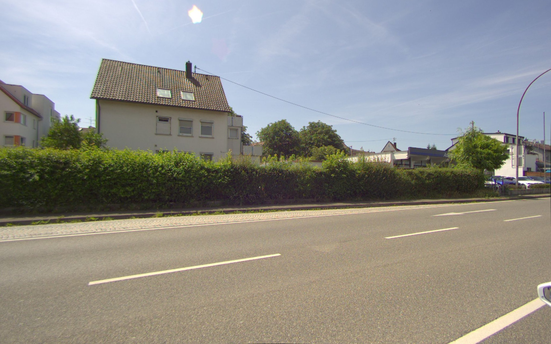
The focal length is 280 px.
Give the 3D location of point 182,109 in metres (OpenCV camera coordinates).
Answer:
(-8.52, -5.50, 25.20)

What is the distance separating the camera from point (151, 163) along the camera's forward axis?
1173 centimetres

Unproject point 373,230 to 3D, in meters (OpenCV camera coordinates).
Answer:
(2.55, 1.43, 7.48)

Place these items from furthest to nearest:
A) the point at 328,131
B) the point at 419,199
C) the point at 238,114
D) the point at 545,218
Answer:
1. the point at 328,131
2. the point at 238,114
3. the point at 419,199
4. the point at 545,218

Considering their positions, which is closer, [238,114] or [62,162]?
[62,162]

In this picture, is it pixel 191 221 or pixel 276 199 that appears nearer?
pixel 191 221

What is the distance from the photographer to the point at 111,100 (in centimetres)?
2294

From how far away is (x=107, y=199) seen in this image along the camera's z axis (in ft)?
37.3

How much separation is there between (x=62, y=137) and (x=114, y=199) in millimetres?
10736

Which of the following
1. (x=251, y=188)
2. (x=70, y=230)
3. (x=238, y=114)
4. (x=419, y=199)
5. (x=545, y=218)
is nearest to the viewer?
(x=70, y=230)

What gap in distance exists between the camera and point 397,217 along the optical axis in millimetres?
9822

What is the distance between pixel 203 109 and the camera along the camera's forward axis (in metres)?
26.0

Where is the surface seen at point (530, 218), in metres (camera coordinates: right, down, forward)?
(8.68, 1.46, 9.71)

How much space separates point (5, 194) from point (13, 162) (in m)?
1.11

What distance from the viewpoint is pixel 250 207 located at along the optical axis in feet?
40.1

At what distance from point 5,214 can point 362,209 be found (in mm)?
13218

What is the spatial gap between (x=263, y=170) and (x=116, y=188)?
631 cm

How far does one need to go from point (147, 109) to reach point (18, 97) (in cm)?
2519

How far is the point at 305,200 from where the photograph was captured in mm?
14571

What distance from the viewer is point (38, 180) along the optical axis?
402 inches

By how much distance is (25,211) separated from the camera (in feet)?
33.5

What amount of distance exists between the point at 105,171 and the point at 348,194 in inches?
463

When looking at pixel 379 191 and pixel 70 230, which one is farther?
pixel 379 191
